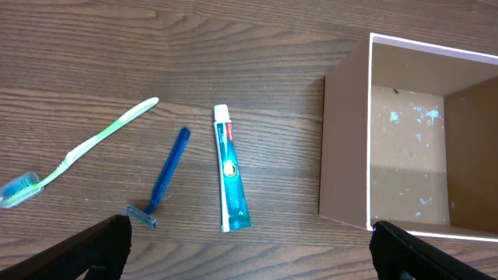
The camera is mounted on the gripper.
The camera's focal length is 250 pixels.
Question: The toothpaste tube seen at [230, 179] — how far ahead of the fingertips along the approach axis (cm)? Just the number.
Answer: 16.6

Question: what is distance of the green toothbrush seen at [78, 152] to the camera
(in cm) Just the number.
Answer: 27.7

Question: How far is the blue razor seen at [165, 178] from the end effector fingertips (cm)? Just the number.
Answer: 21.1

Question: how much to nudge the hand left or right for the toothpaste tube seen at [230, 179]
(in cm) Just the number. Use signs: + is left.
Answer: 2.2

